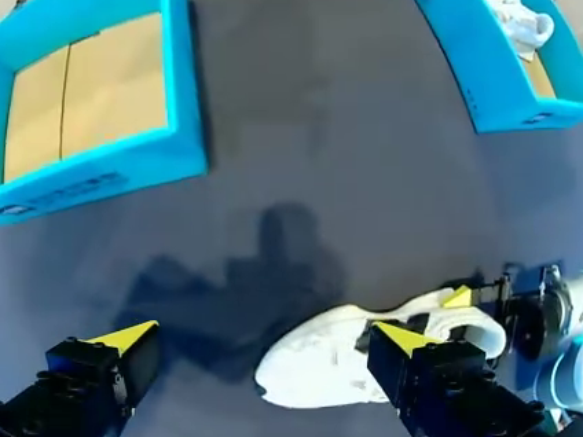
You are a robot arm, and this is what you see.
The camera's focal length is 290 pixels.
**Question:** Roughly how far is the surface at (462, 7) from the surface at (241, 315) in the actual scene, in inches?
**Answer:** About 21.4 in, straight-line.

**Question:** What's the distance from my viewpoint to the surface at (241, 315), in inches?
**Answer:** Somewhere near 13.2 in.

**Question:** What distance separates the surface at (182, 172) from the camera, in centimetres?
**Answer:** Looks like 30.5 cm.

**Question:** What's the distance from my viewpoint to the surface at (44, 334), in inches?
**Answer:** 11.8 in, roughly.

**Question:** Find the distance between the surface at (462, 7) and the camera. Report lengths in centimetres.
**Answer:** It's 29.5 cm away.

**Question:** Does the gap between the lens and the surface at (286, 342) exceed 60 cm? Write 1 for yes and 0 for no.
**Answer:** 0

